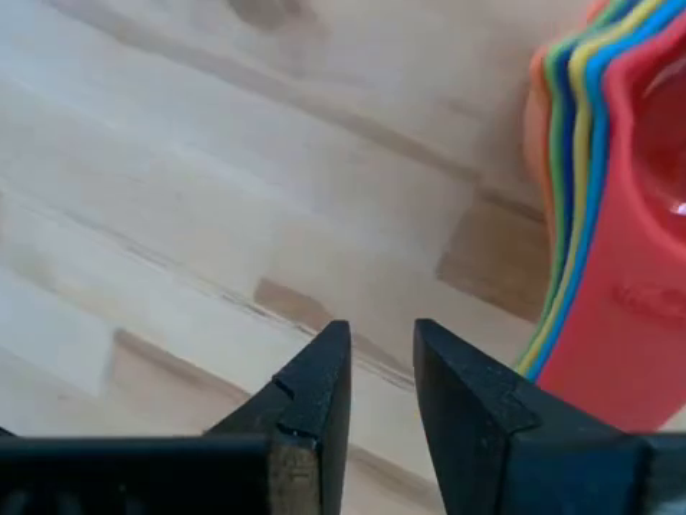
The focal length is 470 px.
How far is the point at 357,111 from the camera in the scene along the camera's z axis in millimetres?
173

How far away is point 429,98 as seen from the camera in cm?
16.7

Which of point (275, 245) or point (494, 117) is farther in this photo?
point (275, 245)

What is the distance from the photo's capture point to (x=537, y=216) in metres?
0.172

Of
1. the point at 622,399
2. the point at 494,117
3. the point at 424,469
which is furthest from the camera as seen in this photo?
the point at 424,469

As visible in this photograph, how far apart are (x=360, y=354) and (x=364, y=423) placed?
0.035m

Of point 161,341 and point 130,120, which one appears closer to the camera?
point 130,120

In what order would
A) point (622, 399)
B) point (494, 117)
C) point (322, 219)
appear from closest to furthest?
1. point (622, 399)
2. point (494, 117)
3. point (322, 219)

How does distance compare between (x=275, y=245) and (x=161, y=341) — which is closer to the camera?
(x=275, y=245)

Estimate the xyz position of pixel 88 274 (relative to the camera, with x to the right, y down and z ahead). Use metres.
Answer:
(-0.120, 0.008, 0.217)

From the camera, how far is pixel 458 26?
15.9 centimetres

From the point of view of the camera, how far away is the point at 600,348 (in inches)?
4.52

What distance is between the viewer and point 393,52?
6.50 inches

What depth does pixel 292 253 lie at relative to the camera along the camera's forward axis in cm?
19.5

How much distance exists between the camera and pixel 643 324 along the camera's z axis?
4.25 inches

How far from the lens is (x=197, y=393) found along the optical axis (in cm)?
22.6

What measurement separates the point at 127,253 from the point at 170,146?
55 mm

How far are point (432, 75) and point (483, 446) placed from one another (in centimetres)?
13.5

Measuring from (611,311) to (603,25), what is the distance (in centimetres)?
6.6

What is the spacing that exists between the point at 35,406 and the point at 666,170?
30.7 centimetres

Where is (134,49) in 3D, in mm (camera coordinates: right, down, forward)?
(-82, -82, 182)

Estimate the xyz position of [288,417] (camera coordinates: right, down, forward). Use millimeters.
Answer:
(-7, 21, 61)

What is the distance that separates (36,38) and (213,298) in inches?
5.08
